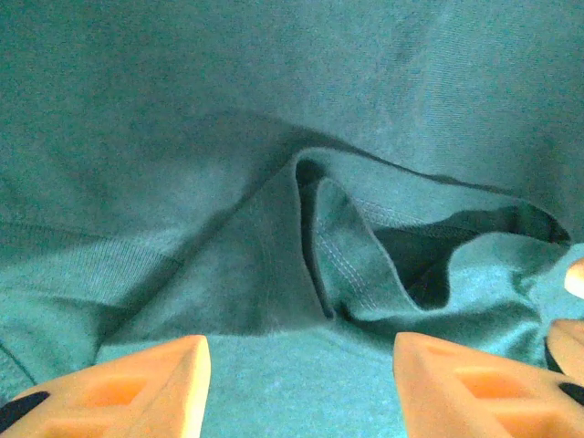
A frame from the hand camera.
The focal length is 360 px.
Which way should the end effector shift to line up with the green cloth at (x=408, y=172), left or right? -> Right, judging by the image.
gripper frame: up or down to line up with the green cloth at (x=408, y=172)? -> You'd move up.
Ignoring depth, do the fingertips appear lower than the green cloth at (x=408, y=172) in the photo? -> Yes.
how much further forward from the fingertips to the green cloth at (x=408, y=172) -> Close to 6.5 centimetres.
